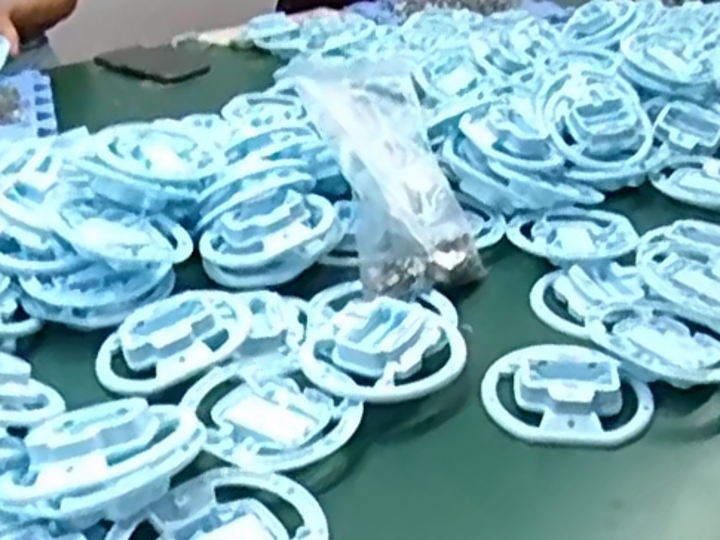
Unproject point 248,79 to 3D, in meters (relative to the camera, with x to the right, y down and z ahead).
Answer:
(-0.155, -0.265, 1.268)

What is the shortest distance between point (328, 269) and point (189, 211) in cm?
13.2

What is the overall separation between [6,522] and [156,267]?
0.809 feet

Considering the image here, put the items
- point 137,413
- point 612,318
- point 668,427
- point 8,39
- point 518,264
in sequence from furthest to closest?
point 8,39, point 518,264, point 612,318, point 668,427, point 137,413

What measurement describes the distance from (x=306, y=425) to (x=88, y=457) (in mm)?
130

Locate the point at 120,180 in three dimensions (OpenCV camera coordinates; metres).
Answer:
(-0.185, -0.070, 0.710)

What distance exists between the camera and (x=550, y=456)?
527mm

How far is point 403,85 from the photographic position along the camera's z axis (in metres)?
0.758

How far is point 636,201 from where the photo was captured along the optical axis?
0.843m

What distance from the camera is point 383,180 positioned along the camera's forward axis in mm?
706

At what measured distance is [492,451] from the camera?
0.535 metres

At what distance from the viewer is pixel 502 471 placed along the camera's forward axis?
51.9 centimetres

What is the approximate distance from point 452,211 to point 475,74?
393 millimetres

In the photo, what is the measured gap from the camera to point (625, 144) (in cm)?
87.4

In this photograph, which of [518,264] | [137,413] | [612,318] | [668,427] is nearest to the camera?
[137,413]

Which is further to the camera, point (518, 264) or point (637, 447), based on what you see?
point (518, 264)

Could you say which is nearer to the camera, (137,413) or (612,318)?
(137,413)

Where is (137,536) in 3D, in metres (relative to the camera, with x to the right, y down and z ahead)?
(-0.114, 0.136, 0.468)

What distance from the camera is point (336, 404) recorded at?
0.552m

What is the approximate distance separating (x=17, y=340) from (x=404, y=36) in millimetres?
755

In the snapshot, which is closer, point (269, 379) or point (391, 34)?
point (269, 379)

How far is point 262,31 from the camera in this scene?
1336 millimetres

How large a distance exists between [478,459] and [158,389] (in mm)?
208
